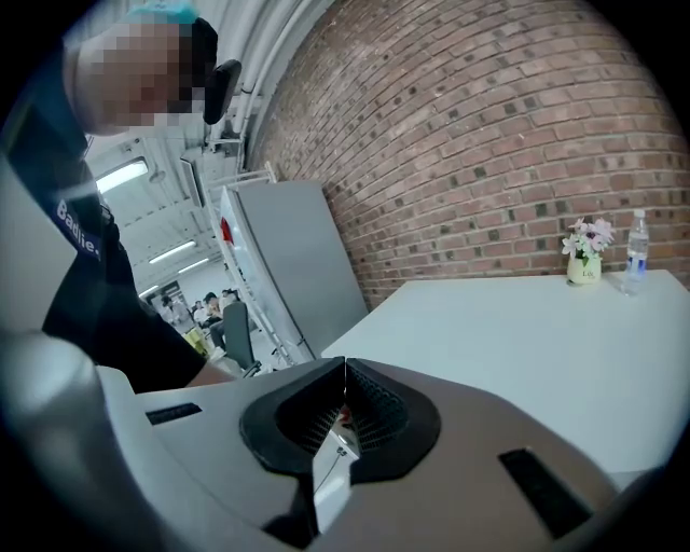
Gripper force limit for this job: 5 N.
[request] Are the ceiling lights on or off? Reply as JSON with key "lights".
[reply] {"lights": "on"}
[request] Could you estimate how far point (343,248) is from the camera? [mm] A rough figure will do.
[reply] Roughly 1028 millimeters from the viewpoint.
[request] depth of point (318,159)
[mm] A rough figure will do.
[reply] It's roughly 935 millimeters from the lens.
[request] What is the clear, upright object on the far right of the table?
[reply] a plastic bottle
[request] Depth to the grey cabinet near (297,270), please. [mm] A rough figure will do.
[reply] That's 828 millimeters.
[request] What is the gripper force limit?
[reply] 5 N
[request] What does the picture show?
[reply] A fisheye view from a gripper shows a white table with flowers and a bottle against a brick wall, with a person in dark clothing standing on the left.
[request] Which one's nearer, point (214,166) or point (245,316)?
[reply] Point (245,316) is nearer.
